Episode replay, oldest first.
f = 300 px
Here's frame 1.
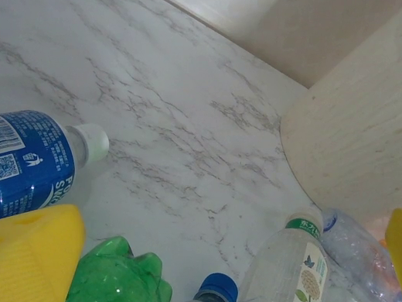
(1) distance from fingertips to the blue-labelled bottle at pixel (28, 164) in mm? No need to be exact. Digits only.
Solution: 133
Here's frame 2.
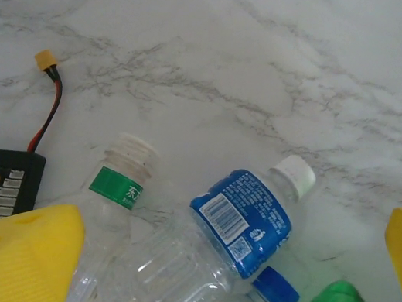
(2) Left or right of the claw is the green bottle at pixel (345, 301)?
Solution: right
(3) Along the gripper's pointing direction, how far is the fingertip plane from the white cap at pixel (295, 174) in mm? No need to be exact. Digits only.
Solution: 109
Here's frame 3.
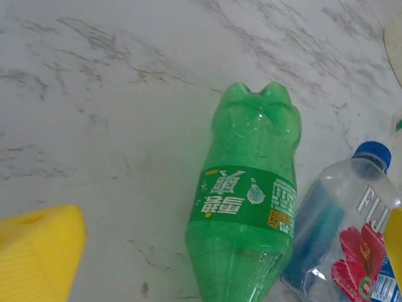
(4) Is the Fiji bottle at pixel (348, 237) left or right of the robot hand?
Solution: right
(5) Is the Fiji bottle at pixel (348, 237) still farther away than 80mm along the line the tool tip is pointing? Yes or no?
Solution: No
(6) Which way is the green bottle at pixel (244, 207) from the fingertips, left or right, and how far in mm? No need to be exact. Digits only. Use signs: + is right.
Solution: 5
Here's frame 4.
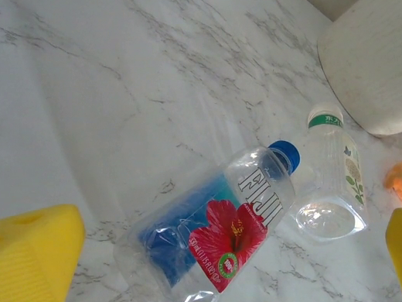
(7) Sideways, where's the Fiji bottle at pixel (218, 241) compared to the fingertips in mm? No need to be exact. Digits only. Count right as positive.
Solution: -9
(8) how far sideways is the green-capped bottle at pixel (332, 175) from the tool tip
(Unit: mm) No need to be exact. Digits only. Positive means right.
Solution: 80
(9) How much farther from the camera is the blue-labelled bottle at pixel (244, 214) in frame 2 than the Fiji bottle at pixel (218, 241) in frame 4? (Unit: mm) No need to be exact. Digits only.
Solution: 29
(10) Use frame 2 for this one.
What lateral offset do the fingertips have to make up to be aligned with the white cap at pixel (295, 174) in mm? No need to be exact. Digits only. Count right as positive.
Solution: 44
